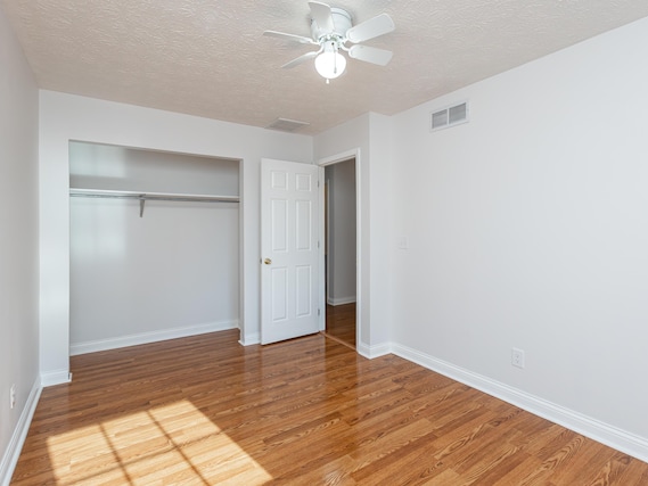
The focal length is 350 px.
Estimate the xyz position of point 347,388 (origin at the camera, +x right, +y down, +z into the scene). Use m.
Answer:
(0.19, 1.19, 2.89)

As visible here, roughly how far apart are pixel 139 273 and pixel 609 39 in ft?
14.8

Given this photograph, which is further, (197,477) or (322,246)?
(322,246)

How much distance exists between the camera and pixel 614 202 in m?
2.16

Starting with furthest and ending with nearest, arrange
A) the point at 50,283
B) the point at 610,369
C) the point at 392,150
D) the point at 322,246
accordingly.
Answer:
the point at 322,246 > the point at 392,150 > the point at 50,283 > the point at 610,369

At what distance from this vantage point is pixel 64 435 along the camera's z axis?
2219 millimetres

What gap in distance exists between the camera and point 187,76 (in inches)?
106

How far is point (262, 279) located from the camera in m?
3.92

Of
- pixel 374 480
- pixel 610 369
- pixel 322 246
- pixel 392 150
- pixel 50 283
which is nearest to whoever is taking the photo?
pixel 374 480

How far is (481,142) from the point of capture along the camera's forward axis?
287 centimetres

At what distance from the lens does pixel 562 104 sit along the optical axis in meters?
2.38

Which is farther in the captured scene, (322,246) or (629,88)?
(322,246)

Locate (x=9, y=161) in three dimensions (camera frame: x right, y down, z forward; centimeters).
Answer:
(-182, -48, 201)

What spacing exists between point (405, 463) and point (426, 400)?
804 millimetres

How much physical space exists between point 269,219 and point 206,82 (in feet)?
5.11

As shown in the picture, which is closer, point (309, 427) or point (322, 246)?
point (309, 427)

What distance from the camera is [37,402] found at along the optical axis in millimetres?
2621

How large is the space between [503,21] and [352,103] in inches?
58.2

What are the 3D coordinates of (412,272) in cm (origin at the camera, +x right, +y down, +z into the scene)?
(88, 29, 350)

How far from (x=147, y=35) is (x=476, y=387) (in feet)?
11.4

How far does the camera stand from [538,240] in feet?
8.26

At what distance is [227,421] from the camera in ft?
7.87

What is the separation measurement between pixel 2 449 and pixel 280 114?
3.22 metres
